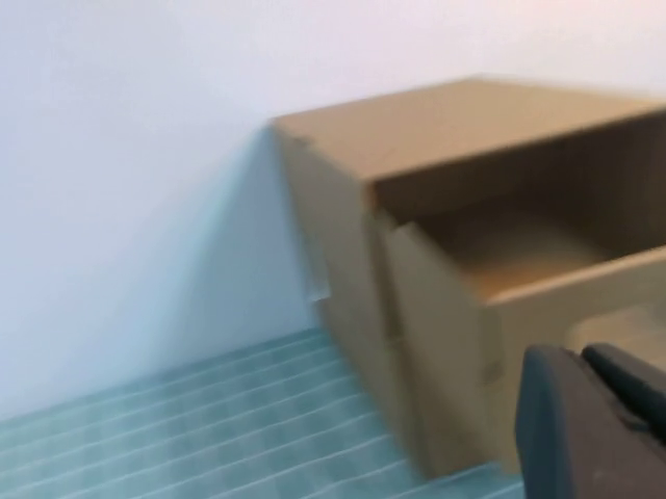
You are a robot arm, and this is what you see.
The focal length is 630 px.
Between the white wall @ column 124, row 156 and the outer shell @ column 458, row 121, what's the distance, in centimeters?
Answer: Roughly 35.8cm
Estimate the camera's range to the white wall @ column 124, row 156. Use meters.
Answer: Roughly 0.683m
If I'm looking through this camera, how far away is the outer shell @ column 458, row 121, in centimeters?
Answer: Roughly 55.5cm
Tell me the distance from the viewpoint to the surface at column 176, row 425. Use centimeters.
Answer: Roughly 68.9cm
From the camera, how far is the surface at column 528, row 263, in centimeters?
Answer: Roughly 55.4cm
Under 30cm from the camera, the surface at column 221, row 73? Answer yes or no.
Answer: No
